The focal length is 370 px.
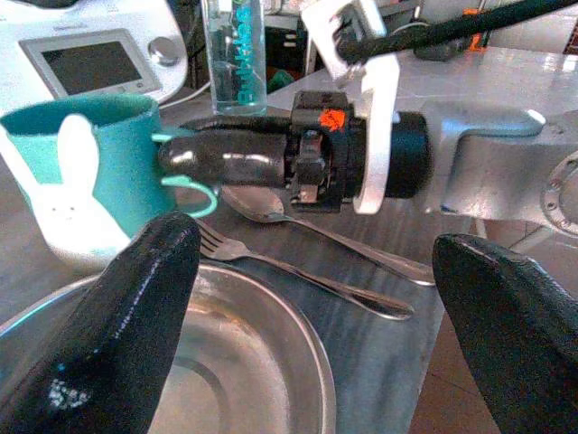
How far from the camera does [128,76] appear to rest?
17.43 inches

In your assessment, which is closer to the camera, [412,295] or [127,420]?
[127,420]

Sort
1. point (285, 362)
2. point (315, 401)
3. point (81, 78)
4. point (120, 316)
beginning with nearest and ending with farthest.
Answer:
point (120, 316)
point (315, 401)
point (285, 362)
point (81, 78)

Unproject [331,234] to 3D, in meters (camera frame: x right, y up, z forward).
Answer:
(0.030, -0.013, 0.272)

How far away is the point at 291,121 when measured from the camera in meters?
0.17

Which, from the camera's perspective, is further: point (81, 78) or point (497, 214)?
point (81, 78)

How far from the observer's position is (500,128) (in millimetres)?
167

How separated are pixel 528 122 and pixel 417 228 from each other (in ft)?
0.42

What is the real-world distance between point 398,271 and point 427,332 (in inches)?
1.81

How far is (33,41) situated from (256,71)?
0.24m

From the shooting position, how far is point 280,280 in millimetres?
236

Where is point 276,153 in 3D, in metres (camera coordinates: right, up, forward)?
(-0.007, 0.030, 0.173)

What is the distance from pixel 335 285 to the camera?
0.23 m

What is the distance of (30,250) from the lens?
255mm

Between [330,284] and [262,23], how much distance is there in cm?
31.0

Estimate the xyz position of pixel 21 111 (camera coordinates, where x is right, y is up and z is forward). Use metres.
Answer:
(-0.145, 0.057, 0.195)

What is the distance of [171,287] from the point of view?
79 millimetres

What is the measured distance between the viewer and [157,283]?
71 millimetres

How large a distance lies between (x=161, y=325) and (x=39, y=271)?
21.6cm

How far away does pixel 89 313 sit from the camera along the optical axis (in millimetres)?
61

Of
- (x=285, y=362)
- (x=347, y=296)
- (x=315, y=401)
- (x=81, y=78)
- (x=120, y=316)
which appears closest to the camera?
(x=120, y=316)

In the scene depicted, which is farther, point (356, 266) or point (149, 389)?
point (356, 266)

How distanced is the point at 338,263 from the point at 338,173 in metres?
0.10
